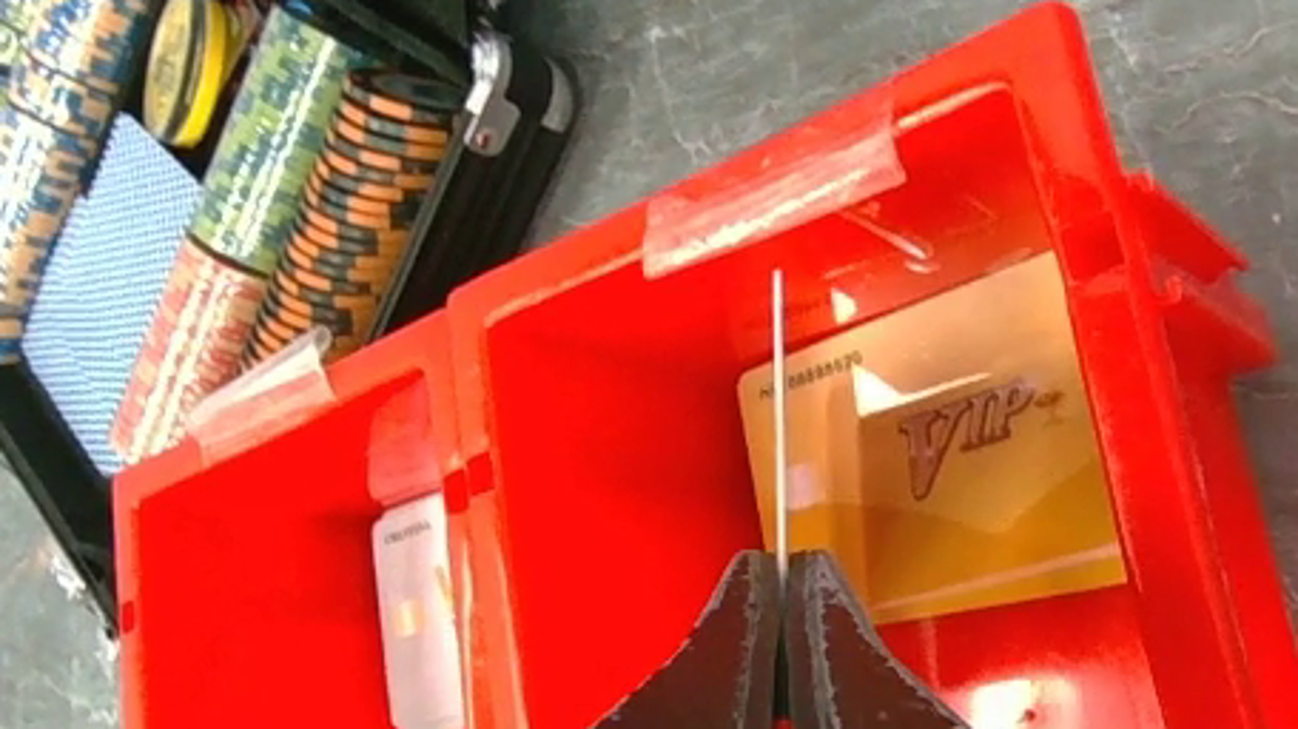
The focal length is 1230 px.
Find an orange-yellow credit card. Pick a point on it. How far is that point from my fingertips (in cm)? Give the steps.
Where the fingertips would meet: pixel (787, 576), depth: about 14.9 cm
Orange-yellow credit card: pixel (949, 494), depth: about 22.5 cm
Forward = object depth - fingertip depth = 22.5 - 14.9 = 7.6 cm
Right of the fingertips: about 2.9 cm
Down from the fingertips: about -0.6 cm
Distance = sqrt(forward^2 + right^2 + down^2) = sqrt(7.6^2 + 2.9^2 + (-0.6)^2) = 8.2 cm
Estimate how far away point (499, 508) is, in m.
0.206
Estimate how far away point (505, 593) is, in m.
0.202
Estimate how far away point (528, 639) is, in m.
0.201
